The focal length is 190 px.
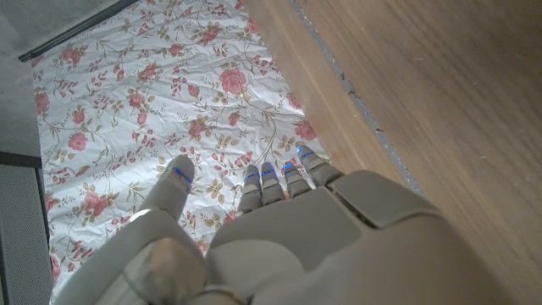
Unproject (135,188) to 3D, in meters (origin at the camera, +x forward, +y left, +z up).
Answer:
(0.554, 0.385, -0.085)

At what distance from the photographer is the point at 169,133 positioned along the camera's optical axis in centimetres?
58.2

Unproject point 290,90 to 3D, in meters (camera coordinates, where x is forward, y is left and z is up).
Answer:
(0.549, -0.068, 0.177)

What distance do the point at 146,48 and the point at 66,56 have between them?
0.35 metres

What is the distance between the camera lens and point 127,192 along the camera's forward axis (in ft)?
1.82

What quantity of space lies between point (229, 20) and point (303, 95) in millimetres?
397

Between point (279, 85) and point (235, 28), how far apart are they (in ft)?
0.82

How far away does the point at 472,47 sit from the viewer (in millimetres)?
115

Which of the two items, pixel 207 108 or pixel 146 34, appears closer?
pixel 207 108

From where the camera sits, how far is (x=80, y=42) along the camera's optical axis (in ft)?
2.42

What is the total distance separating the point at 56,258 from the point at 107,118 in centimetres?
38.4

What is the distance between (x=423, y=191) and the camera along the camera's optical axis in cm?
21.4

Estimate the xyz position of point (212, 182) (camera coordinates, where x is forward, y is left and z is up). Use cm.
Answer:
(51.3, 14.8, -6.4)

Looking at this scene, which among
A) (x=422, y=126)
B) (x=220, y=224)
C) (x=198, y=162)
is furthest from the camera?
(x=198, y=162)

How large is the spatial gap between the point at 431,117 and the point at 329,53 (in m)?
0.16

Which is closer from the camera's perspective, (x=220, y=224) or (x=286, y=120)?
(x=220, y=224)

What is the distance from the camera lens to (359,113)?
26.4 cm

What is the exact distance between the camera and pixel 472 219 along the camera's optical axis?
0.17 m

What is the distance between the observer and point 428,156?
0.601 feet

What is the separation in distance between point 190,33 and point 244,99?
307mm

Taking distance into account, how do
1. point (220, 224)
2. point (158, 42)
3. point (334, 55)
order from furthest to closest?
point (158, 42), point (220, 224), point (334, 55)

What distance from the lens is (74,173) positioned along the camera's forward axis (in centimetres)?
59.5
